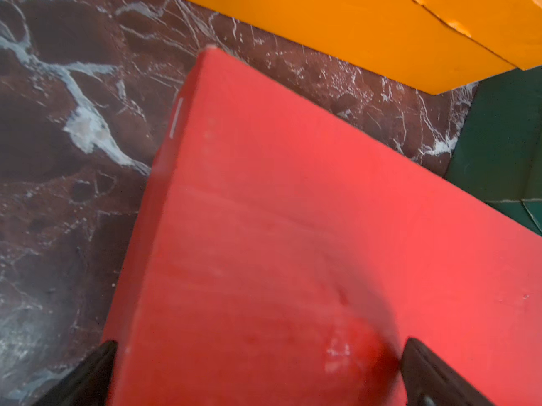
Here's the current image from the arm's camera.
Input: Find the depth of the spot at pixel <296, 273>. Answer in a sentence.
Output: Relative to the camera, the spot at pixel <296, 273> sits at a depth of 8.8 cm.
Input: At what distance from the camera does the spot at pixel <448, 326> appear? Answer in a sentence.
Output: By my estimate, the spot at pixel <448, 326> is 12.3 cm from the camera.
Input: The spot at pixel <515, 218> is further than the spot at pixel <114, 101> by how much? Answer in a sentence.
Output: How much farther the spot at pixel <515, 218> is than the spot at pixel <114, 101> from the camera: 10.9 cm.
